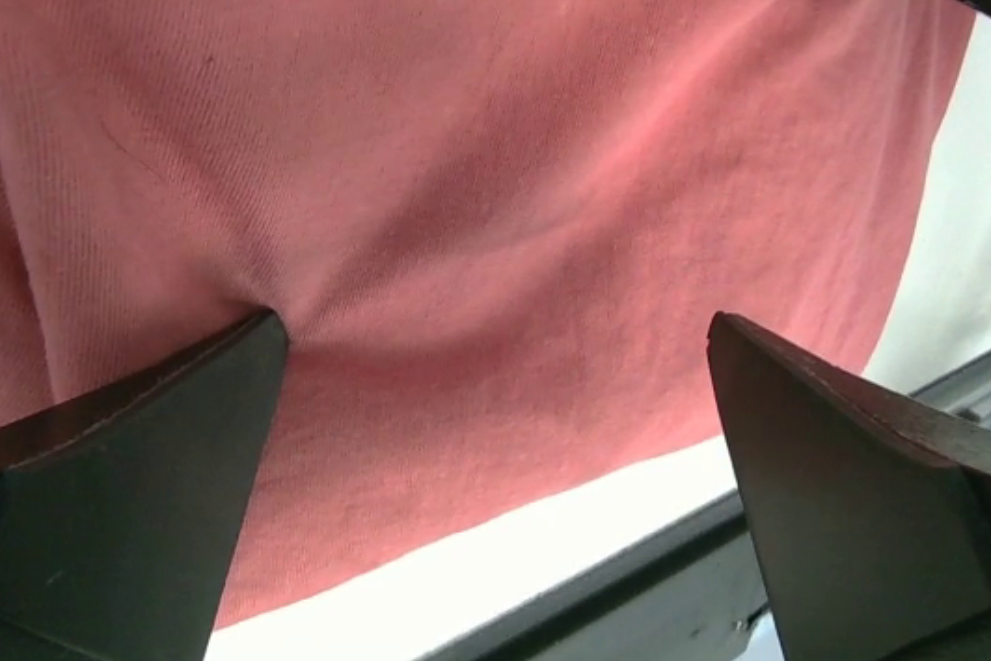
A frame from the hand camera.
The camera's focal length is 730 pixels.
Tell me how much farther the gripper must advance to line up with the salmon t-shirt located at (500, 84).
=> 3.4 centimeters.
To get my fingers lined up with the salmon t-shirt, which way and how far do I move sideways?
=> Best guess: 0.4 centimeters right.
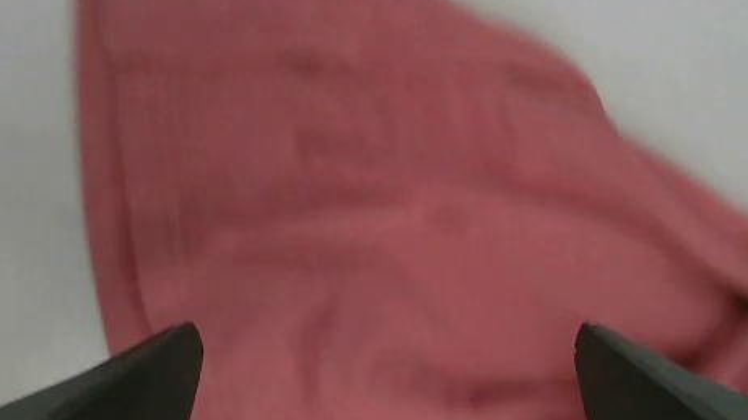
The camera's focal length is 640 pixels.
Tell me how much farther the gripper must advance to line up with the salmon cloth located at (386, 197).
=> 12.4 centimeters.
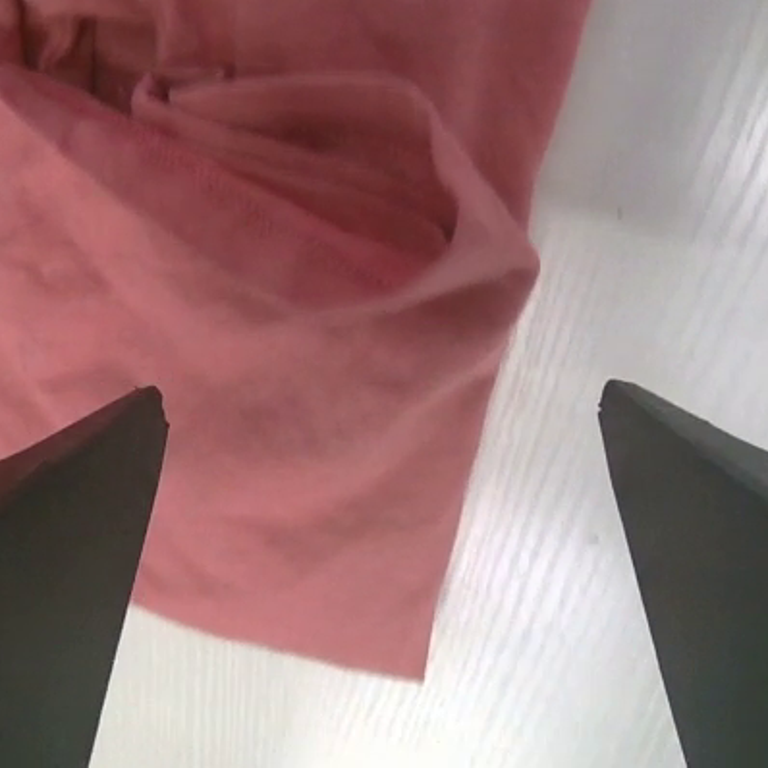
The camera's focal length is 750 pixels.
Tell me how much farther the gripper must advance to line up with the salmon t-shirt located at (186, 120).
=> 7.1 centimeters.
